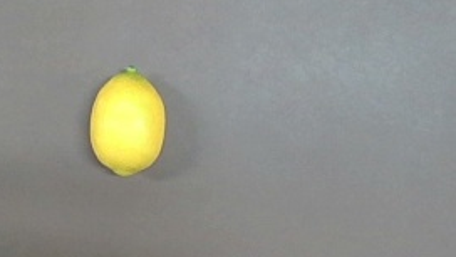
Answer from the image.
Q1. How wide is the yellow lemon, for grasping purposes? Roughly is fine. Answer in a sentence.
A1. My estimate is 0.06 meters.

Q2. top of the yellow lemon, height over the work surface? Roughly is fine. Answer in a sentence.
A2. Its top is 0.06 meters up.

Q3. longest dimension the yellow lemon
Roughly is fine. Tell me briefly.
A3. About 0.09 meters, I think.

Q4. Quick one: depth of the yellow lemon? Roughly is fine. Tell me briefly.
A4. Looks like 0.53 meters.

